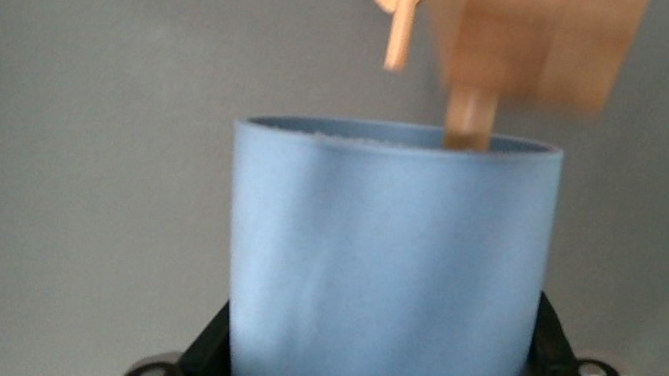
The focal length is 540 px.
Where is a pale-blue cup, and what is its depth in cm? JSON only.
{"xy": [388, 250], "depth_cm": 9.5}
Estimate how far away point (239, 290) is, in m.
0.114
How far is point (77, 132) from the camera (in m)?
0.464
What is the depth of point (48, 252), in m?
0.531
